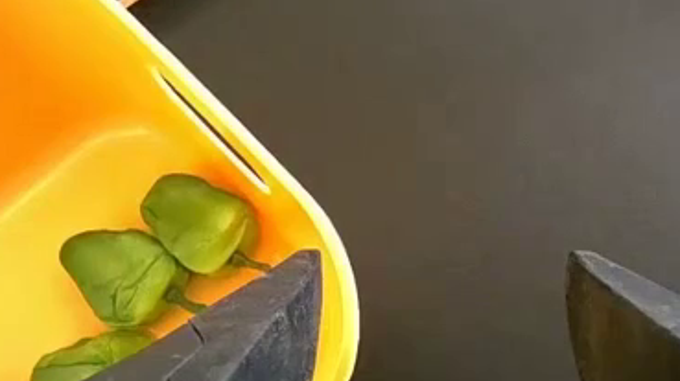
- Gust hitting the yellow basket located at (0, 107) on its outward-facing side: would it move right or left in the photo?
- right
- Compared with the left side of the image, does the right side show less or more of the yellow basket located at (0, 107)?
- less
